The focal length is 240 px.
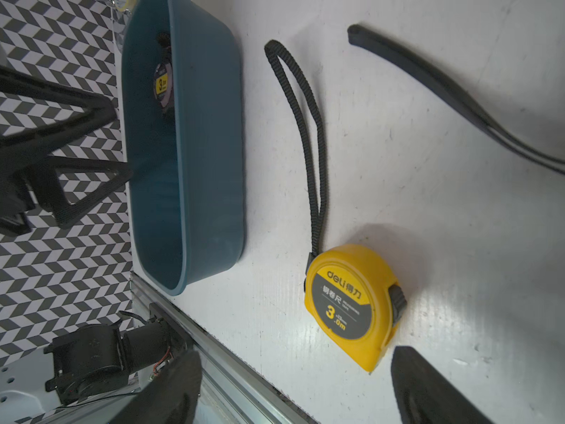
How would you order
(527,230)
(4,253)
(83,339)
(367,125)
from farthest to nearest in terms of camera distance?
(4,253) > (83,339) > (367,125) > (527,230)

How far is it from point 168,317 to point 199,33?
14.37 inches

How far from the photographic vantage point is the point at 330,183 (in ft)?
0.521

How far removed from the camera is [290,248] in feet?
0.615

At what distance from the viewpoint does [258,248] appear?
0.214 m

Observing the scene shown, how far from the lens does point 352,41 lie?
13.9 cm

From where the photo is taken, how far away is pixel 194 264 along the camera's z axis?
0.598 feet

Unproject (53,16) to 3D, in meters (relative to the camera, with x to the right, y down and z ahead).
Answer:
(-0.459, -0.363, 0.471)

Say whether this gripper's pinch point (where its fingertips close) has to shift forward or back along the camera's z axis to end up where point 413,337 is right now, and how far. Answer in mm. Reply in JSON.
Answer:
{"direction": "forward", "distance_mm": 34}

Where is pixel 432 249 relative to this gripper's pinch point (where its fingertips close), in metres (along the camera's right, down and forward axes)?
(0.072, -0.036, 0.027)

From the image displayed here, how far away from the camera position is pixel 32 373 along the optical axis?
28.1 centimetres

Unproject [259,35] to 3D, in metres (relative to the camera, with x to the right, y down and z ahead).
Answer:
(-0.019, -0.133, 0.196)

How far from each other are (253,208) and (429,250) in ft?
0.455

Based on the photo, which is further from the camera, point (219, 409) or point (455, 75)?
point (219, 409)

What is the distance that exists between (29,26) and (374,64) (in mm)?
671

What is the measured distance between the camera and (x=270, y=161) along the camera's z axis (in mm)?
196

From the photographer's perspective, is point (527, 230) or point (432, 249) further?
point (432, 249)

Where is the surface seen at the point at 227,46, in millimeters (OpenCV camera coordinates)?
(-45, -127, 198)

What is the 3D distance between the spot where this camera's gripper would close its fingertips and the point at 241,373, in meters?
0.193

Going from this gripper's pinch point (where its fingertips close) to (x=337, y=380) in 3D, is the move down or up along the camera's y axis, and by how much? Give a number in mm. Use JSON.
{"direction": "down", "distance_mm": 57}

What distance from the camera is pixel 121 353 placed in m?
0.328

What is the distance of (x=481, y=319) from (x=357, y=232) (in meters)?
0.067

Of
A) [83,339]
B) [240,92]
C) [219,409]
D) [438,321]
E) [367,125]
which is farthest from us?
[83,339]

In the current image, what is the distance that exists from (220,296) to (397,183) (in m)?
0.219

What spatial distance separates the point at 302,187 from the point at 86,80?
0.613 m

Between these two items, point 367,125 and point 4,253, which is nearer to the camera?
point 367,125

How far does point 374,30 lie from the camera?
5.32 inches
